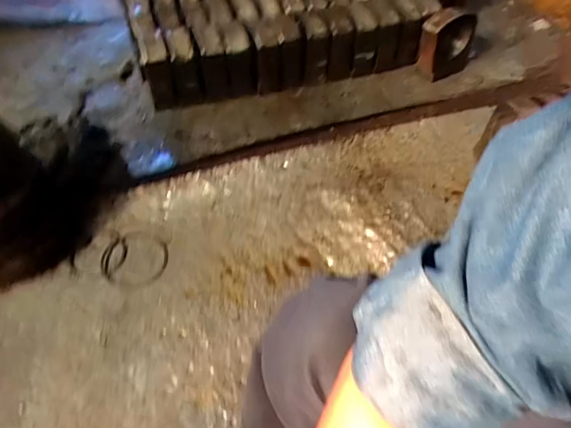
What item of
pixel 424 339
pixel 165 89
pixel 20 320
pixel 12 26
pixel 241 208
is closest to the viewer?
pixel 424 339

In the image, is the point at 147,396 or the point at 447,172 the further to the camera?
the point at 447,172

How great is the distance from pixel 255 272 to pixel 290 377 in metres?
0.654

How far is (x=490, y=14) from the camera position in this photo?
1.622 m

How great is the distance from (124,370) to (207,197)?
0.403 metres

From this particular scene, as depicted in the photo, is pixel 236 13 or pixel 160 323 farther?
pixel 236 13

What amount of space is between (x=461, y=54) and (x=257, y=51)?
26.52 inches

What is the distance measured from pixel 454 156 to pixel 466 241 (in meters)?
0.958

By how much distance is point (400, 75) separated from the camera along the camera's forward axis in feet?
4.598

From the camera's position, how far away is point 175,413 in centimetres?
79.6

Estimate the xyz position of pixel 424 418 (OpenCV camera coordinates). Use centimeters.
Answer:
(7.8, 11.4, 26.3)

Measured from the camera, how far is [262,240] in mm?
1020

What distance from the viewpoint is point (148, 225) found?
105.0 cm

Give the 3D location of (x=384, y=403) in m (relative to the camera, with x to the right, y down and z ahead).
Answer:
(0.056, 0.108, 0.268)

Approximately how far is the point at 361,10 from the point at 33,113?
101.7 cm

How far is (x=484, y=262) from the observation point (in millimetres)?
241

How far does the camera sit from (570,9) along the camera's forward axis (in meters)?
1.673

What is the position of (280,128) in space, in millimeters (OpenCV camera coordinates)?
(-15, -251, 1374)

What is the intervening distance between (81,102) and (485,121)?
1185mm

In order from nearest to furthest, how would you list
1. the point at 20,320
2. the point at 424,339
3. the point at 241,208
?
the point at 424,339, the point at 20,320, the point at 241,208

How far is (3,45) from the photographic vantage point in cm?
159.0

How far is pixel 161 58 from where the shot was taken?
1.232m

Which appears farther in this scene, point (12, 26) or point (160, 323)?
point (12, 26)
